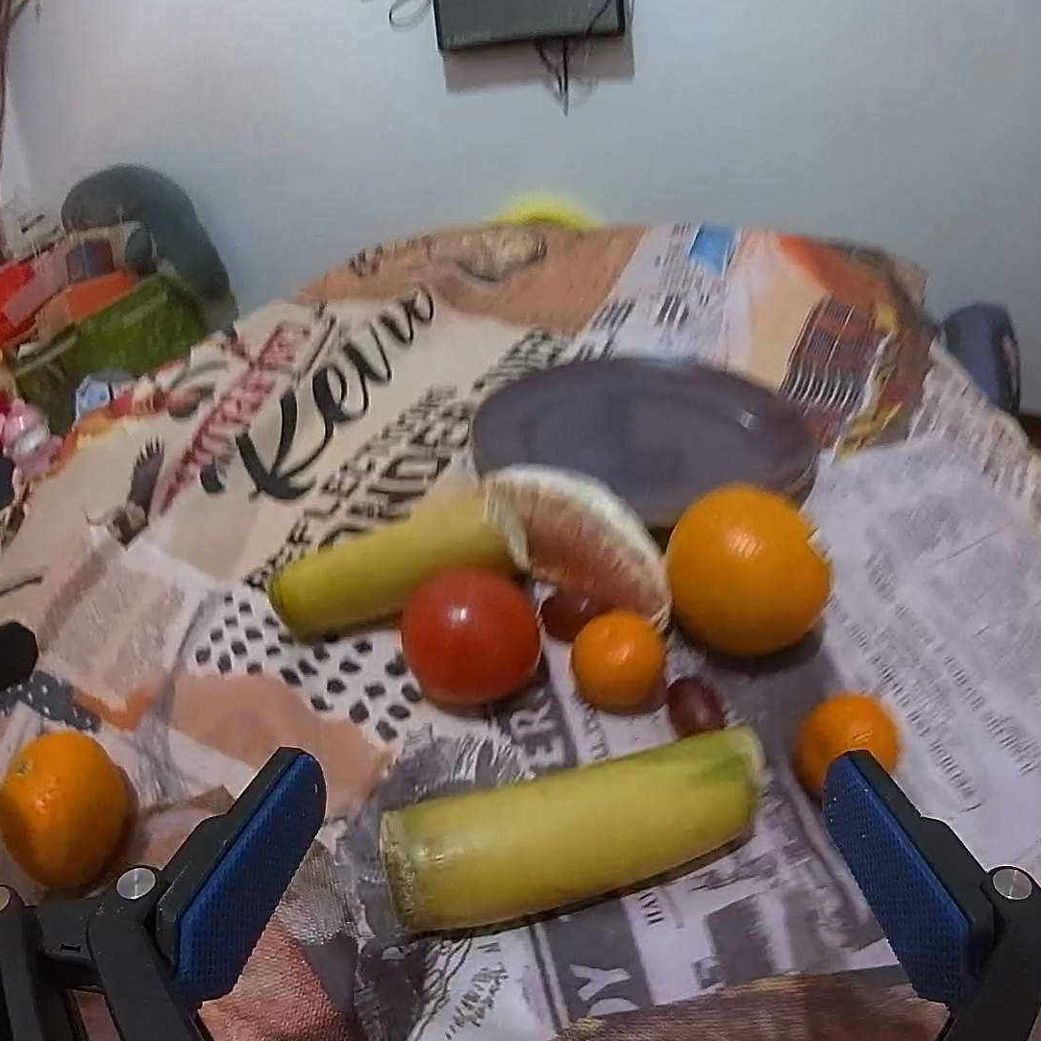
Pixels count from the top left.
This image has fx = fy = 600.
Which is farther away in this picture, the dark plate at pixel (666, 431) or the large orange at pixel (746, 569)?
the dark plate
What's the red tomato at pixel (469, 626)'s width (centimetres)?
5 cm
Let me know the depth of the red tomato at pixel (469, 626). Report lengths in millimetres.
194 mm
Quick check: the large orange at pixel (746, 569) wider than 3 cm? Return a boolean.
true
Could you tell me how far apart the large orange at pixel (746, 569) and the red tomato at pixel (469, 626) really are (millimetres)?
97 mm
